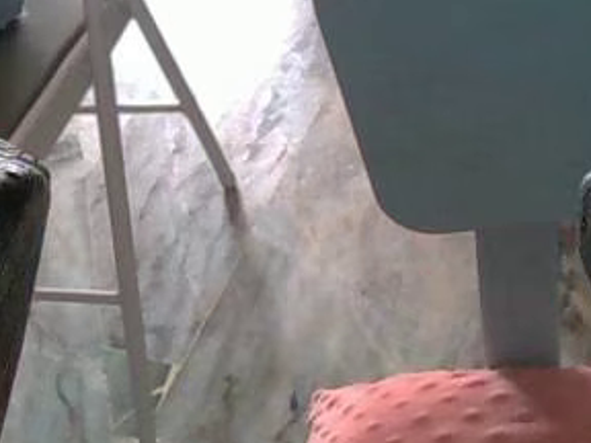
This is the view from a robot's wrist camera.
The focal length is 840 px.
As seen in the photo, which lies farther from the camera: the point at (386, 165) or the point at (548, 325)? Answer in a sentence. Comparing the point at (386, 165) with the point at (548, 325), the object at greater depth is the point at (548, 325).
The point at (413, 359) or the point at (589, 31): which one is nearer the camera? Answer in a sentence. The nearer to the camera, of the point at (413, 359) and the point at (589, 31), is the point at (589, 31).
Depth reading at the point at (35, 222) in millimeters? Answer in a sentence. The distance between the lens and the point at (35, 222) is 97 millimeters.
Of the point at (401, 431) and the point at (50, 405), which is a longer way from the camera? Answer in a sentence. From the camera's viewpoint, the farther of the point at (401, 431) and the point at (50, 405) is the point at (50, 405).
